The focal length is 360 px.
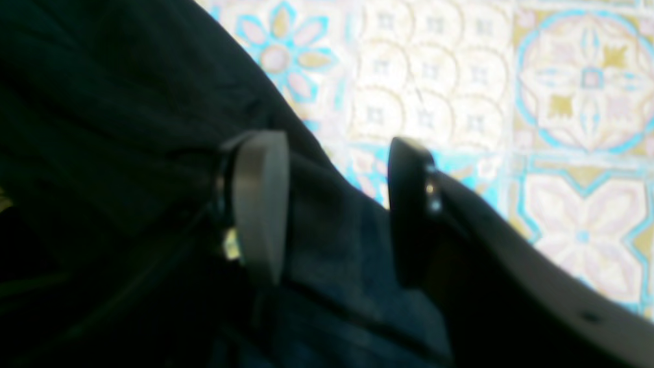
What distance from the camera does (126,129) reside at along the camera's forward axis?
0.176 m

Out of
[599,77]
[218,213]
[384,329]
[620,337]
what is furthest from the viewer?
[599,77]

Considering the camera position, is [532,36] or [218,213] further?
[532,36]

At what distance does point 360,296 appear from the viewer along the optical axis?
0.169 meters

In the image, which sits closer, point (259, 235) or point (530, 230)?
point (259, 235)

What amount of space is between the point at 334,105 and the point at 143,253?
15.0cm

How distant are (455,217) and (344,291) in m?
0.104

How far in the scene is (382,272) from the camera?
0.172m

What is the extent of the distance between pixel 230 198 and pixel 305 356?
11.7 cm

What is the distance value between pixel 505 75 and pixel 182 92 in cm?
17.8

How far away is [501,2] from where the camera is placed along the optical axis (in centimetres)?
20.7

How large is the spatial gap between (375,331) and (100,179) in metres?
0.150

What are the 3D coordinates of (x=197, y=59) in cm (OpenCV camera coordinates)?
(-6.7, -6.4, 18.3)

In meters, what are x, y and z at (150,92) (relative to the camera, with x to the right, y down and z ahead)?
(-0.089, -0.046, 0.181)

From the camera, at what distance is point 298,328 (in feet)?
0.553

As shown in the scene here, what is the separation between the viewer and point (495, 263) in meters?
0.064

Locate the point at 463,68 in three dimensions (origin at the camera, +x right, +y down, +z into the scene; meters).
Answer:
(0.079, -0.066, 0.203)

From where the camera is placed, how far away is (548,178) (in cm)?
19.6

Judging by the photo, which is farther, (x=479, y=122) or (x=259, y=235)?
(x=479, y=122)

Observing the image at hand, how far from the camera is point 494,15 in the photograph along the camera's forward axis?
0.207 m

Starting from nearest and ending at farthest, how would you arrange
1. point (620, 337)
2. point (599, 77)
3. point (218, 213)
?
1. point (620, 337)
2. point (218, 213)
3. point (599, 77)

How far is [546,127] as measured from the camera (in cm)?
19.9

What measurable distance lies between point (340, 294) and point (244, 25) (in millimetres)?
158
